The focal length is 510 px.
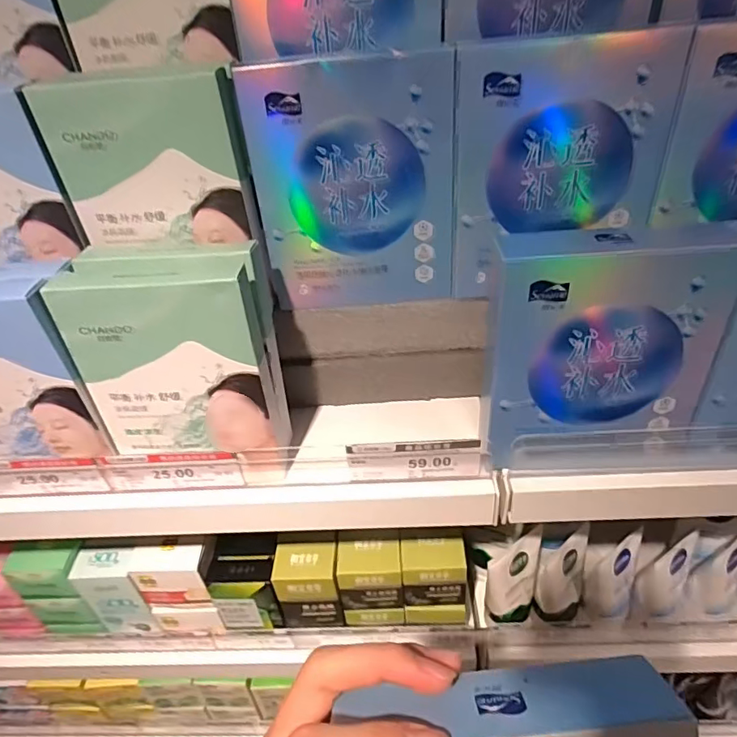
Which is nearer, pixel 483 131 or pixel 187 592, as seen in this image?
pixel 483 131

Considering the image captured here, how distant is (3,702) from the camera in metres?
0.730

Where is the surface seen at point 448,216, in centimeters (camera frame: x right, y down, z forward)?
(5.9, -11.2, 37.6)

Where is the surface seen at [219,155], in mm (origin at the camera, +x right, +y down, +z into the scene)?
(-98, -139, 334)

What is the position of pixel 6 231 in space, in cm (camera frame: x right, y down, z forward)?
(-26.5, -10.0, 37.2)

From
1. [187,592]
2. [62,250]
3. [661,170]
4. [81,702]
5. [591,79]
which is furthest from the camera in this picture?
[81,702]

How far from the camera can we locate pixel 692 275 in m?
0.301

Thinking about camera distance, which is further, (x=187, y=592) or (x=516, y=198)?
(x=187, y=592)

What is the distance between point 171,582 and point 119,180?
1.259ft

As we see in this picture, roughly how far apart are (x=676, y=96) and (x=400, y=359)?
0.266 metres

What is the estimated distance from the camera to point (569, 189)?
358 mm

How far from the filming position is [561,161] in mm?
348

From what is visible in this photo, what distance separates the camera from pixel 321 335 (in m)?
0.433

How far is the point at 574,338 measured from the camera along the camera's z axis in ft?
1.061

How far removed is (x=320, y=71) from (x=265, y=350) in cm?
18.6

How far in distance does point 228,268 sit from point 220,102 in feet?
0.336

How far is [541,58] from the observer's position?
312mm

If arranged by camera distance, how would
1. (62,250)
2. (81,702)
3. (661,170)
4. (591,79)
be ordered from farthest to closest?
(81,702)
(62,250)
(661,170)
(591,79)

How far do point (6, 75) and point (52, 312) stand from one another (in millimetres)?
215

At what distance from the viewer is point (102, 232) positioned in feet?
1.233

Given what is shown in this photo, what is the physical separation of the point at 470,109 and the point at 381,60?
0.211 feet

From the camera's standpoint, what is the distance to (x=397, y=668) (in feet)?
0.697
